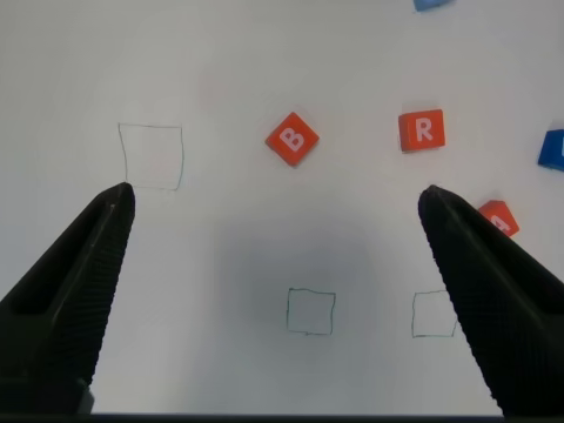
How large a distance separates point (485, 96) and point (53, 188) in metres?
0.357

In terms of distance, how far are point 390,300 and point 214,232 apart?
159 mm

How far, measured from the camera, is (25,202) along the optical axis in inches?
10.80

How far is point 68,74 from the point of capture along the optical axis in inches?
10.73

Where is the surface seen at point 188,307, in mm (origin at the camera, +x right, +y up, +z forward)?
(-76, -78, 303)

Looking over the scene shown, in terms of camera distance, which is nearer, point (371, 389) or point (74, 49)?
point (74, 49)

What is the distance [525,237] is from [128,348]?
0.348 meters

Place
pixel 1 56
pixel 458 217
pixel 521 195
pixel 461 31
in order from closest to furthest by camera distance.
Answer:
pixel 458 217, pixel 1 56, pixel 461 31, pixel 521 195

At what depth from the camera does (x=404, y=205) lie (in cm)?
32.6

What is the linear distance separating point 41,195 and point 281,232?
0.625 feet

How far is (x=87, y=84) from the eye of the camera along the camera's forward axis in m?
0.275

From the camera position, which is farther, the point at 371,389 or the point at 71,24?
the point at 371,389

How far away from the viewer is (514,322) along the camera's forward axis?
0.280ft

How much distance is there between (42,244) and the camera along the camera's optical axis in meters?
0.279

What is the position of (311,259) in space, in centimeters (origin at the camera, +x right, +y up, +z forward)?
(2.4, -3.9, 31.7)

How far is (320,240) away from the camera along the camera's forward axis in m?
0.316

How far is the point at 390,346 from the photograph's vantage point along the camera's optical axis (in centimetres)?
33.4

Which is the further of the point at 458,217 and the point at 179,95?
the point at 179,95

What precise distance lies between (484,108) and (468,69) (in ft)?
0.114

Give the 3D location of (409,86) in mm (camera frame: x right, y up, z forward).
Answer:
(102, 101, 318)

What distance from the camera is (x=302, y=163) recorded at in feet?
1.013

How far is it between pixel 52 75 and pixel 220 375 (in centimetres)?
27.2

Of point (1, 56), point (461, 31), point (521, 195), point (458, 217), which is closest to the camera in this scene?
point (458, 217)
